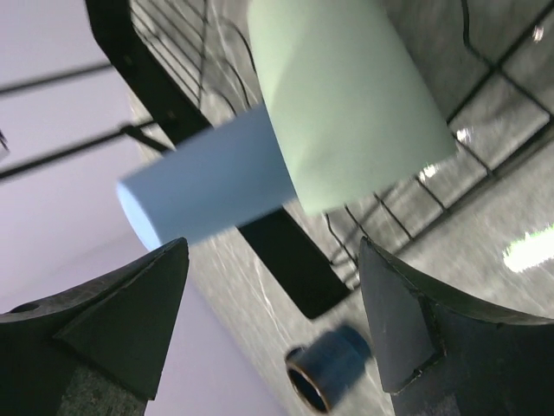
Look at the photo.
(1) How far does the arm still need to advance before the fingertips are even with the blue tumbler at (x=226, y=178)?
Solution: Something like 8.1 centimetres.
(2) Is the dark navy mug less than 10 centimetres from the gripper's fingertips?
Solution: no
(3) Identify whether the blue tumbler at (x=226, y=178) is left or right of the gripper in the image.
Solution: Left, no doubt.
